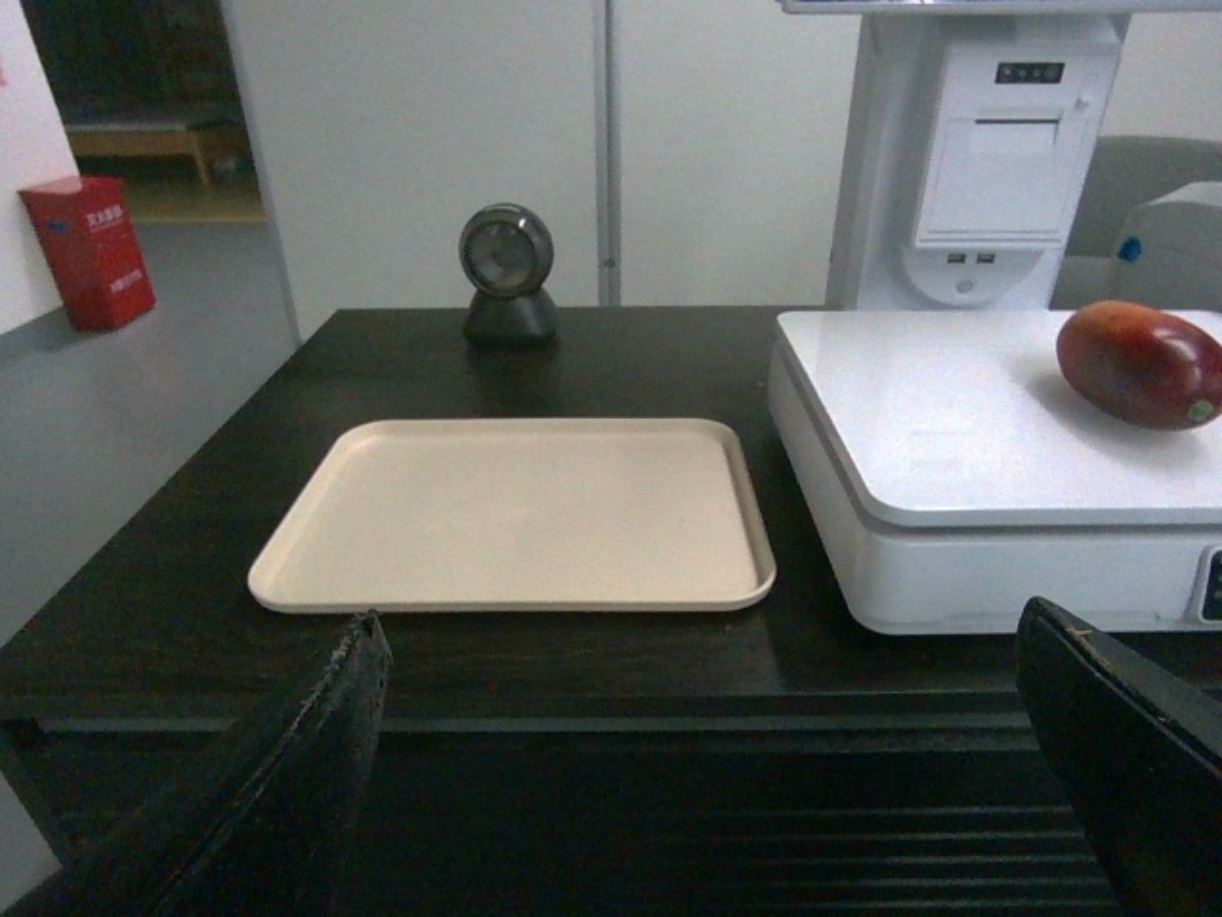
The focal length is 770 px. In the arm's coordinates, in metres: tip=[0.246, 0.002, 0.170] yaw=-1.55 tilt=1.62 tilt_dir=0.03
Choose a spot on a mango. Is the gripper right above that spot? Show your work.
Mango: at (1140, 365)
Going straight down, the gripper lands: below the picture
Error right in the picture ≈ 0.258 m
Error up in the picture ≈ 0.301 m
Picture right, in the arm's axes = (cos(yaw), sin(yaw)) = (cos(-1.55), sin(-1.55)) = (0.021, -1.000)
Picture up, in the arm's axes = (-sin(yaw), cos(yaw)) = (1.000, 0.021)
Move = error right * picture right + error up * picture up = 0.258 * (0.021, -1.000) + 0.301 * (1.000, 0.021) = (0.306, -0.252) m
Goal = tip + move = (0.246, 0.002) + (0.306, -0.252) = (0.552, -0.250) m
Length of the move = sqrt(0.306^2 + (-0.252)^2) = 0.396 m
Lined up (within 0.02 m)? 0.396 >= 0.02, so no
